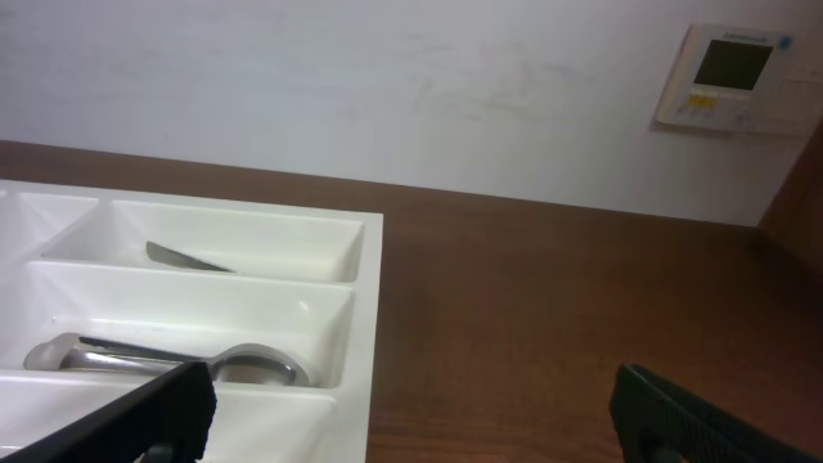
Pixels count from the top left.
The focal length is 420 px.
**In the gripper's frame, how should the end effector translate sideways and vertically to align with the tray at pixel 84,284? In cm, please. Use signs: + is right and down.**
-24.5, 9.6

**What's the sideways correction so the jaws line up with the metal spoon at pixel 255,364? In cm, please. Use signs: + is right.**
-10.9

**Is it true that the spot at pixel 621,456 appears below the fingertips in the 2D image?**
yes

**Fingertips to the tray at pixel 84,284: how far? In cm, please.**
32.6

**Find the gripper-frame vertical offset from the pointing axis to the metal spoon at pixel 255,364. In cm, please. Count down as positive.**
13.7

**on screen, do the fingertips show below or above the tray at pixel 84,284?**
below

